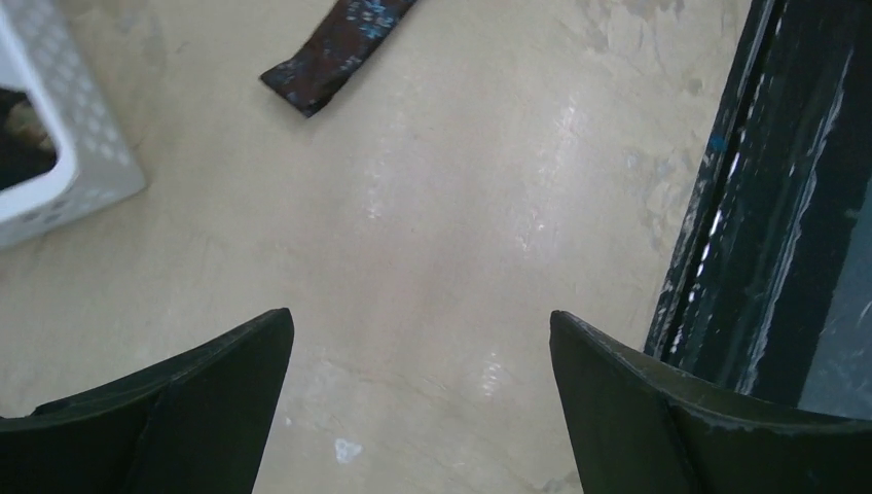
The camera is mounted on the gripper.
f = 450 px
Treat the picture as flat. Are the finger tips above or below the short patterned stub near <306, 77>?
below
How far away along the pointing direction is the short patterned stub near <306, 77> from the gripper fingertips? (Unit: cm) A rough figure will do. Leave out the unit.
17
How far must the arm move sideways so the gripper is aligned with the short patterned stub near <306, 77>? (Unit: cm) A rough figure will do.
left: 7
